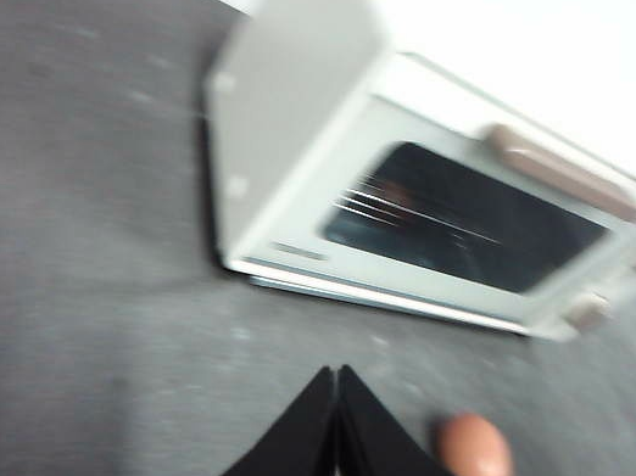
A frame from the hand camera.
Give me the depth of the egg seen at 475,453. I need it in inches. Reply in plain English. The range from the camera to the egg seen at 475,453 is 14 in.
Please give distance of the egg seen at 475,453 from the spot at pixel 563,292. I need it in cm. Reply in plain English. The direct distance between the egg seen at 475,453 and the spot at pixel 563,292 works out to 18 cm.
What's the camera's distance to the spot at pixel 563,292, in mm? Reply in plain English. The estimated depth of the spot at pixel 563,292 from the camera is 469 mm.
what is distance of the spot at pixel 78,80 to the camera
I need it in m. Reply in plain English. From the lens, the spot at pixel 78,80 is about 0.44 m away.
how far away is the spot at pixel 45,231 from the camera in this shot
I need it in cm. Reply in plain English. Seen from the camera, the spot at pixel 45,231 lies at a depth of 33 cm.
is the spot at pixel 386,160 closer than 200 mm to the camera Nope.
